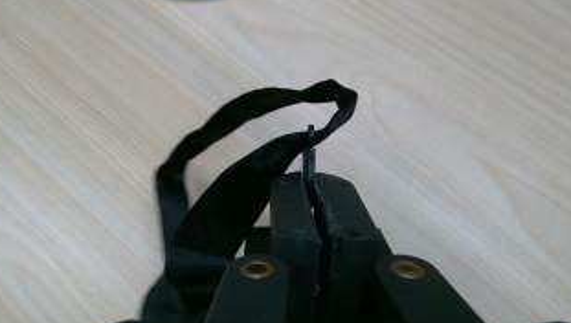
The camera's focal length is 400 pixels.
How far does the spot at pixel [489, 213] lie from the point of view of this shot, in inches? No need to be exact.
Looks like 8 inches.
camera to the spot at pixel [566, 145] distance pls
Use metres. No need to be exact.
It's roughly 0.21 metres from the lens.
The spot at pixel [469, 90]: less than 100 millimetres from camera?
no
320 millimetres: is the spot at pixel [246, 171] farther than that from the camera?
no
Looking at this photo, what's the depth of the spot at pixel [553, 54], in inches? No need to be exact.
Looks like 9 inches.
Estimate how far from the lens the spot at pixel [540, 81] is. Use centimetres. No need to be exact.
Looks like 22 centimetres.
